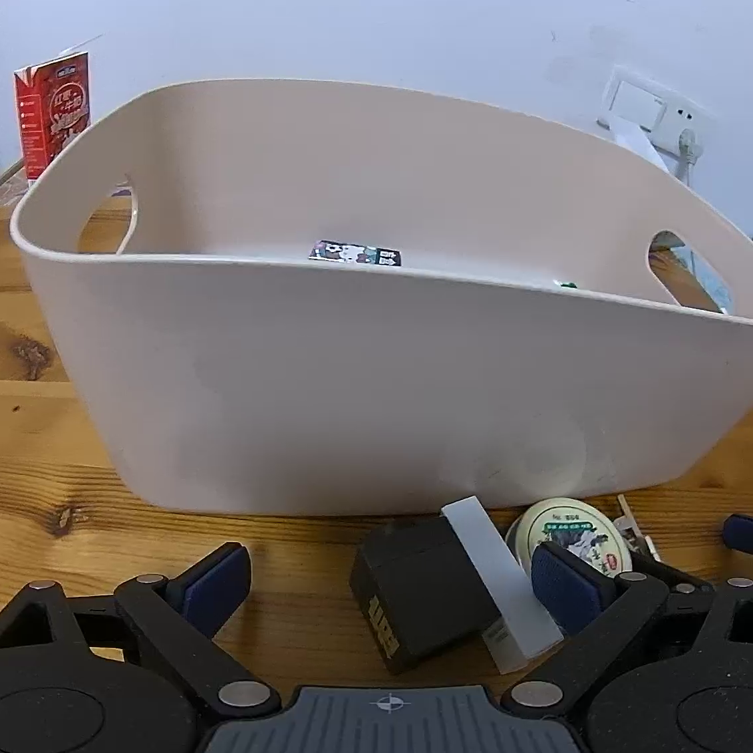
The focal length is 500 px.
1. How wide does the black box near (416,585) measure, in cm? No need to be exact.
4
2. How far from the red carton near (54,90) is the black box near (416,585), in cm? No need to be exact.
42
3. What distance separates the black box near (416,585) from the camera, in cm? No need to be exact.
14
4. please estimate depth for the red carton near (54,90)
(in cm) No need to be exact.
25
